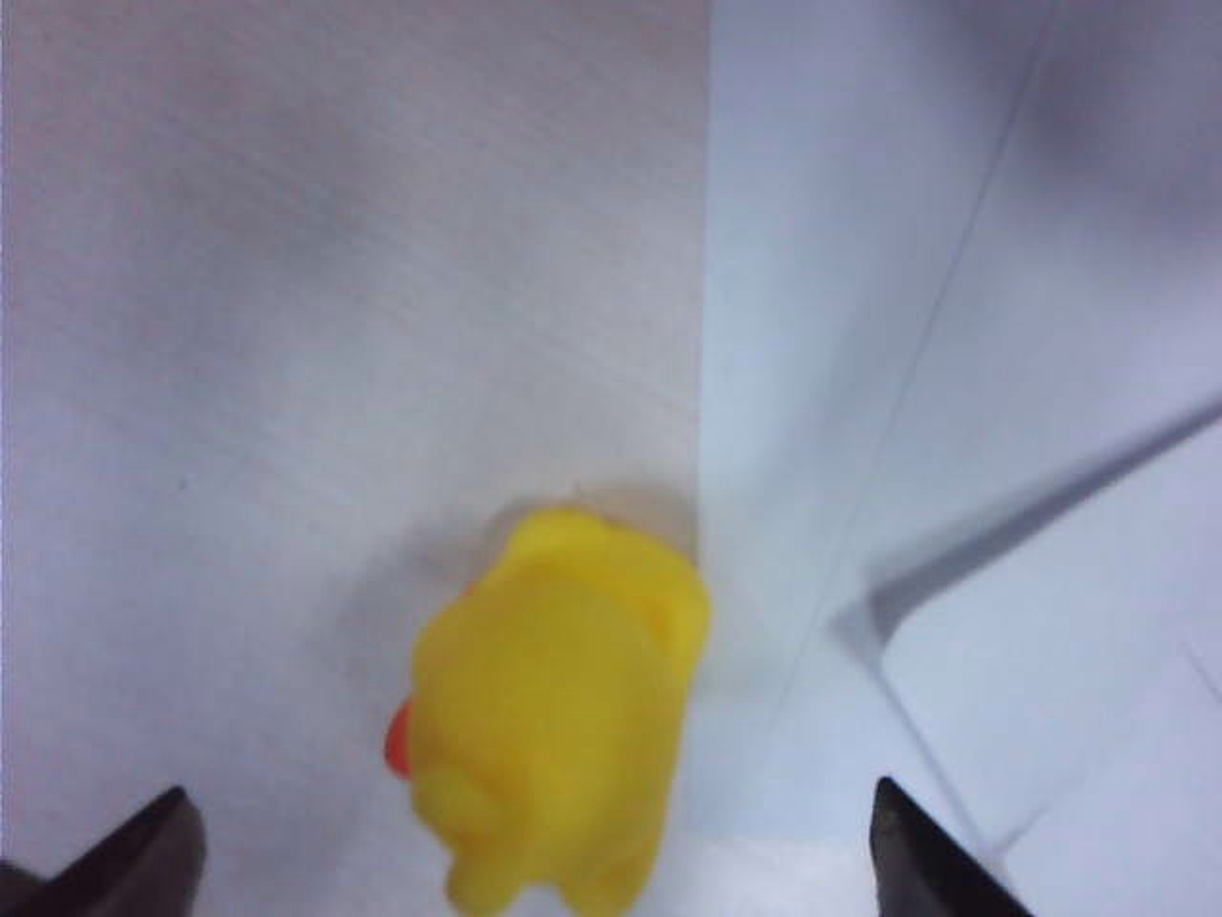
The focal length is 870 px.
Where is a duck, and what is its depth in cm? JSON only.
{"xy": [552, 734], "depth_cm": 9.8}
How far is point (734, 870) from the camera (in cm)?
15.3
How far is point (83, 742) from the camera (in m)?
0.157
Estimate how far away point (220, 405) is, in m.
0.142
